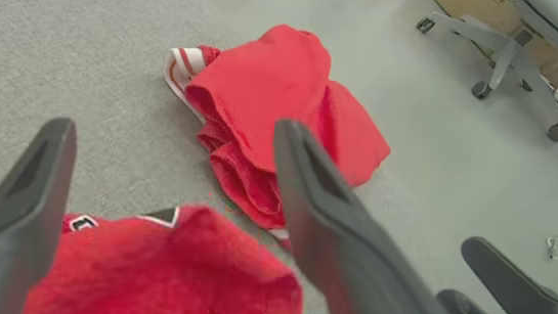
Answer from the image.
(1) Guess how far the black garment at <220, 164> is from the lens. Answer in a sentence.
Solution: I don't see a black garment.
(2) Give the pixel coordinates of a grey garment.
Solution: I can't answer that: there isn't a grey garment in the photo.
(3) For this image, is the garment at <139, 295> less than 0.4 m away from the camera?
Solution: Yes.
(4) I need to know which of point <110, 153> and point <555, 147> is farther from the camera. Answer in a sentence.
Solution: Between point <110, 153> and point <555, 147>, the object deeper in the scene is point <555, 147>.
